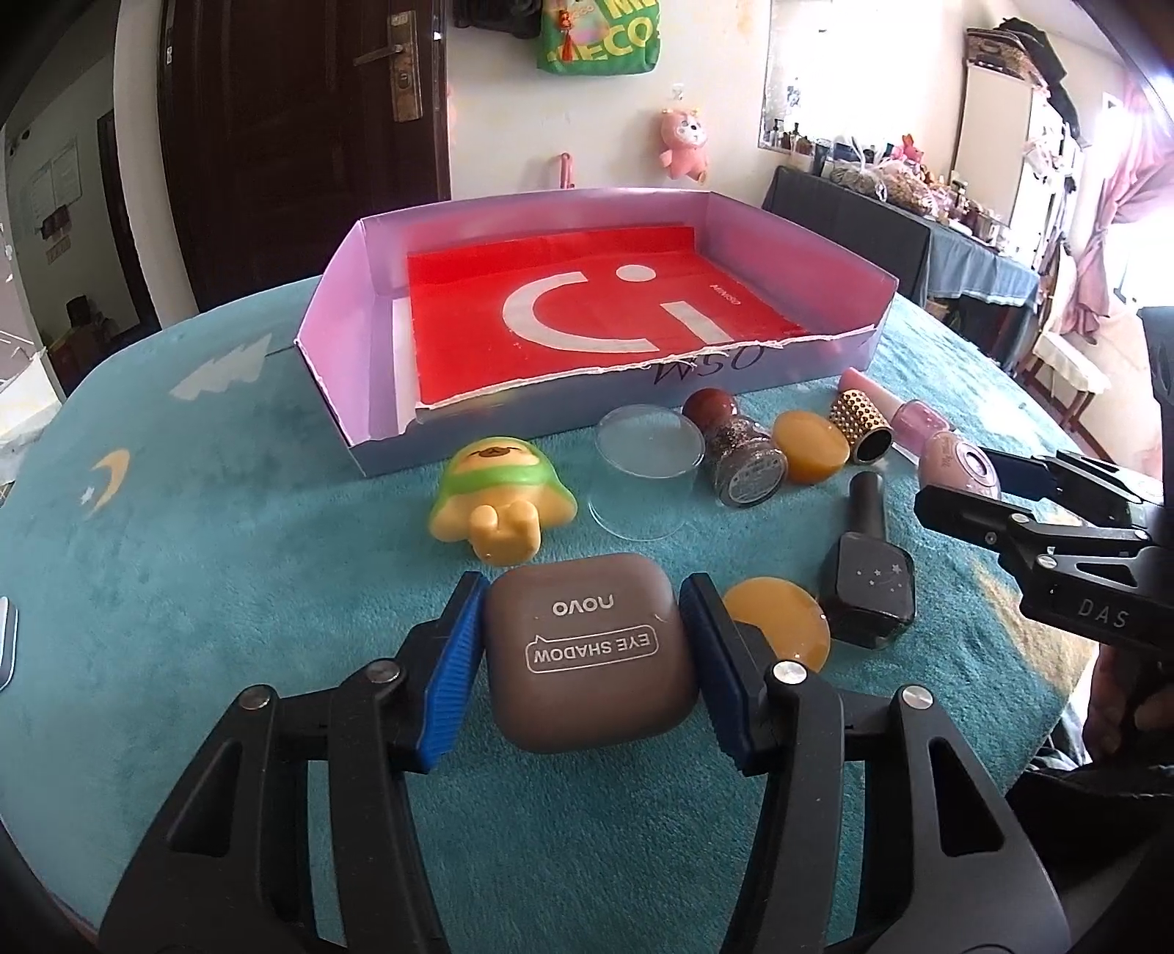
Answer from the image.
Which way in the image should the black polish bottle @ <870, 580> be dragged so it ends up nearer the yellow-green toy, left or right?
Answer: Left.
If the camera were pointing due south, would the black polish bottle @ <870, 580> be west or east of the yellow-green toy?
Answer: West.
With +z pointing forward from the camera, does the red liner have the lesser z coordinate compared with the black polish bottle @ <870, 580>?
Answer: No.
